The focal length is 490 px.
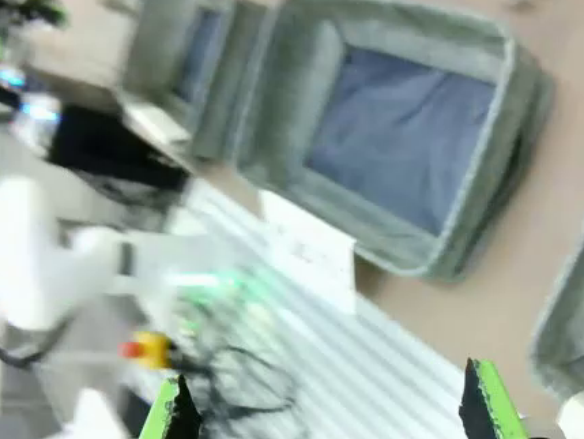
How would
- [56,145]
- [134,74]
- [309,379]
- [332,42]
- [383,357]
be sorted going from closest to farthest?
1. [332,42]
2. [383,357]
3. [309,379]
4. [134,74]
5. [56,145]

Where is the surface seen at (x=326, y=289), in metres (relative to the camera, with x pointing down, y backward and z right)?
(0.071, -0.502, 0.035)

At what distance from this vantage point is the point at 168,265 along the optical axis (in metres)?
0.823

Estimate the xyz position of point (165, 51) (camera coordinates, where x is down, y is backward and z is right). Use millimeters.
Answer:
(-290, -803, -217)

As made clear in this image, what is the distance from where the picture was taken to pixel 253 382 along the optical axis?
80.8cm

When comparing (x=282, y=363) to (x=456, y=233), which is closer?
(x=456, y=233)

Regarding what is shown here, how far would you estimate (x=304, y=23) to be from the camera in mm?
548

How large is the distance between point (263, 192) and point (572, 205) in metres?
0.305

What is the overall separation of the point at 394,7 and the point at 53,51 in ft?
6.374

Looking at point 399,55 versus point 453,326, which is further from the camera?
point 399,55

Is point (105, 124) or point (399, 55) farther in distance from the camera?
point (105, 124)

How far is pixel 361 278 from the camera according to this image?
52.8 cm

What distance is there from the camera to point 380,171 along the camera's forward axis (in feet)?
1.711

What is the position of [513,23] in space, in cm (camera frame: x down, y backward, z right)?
(-20.1, -44.0, 21.9)

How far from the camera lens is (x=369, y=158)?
53.3 cm

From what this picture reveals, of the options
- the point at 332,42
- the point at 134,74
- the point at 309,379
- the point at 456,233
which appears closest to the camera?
the point at 456,233

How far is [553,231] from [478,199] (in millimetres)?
81

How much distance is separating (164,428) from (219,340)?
0.786 meters

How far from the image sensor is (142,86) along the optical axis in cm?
80.7

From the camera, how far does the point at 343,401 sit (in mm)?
679

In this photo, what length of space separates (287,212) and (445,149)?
0.169 metres

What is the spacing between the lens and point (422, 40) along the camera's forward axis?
47.0 centimetres

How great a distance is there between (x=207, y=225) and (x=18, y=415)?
3.503 meters
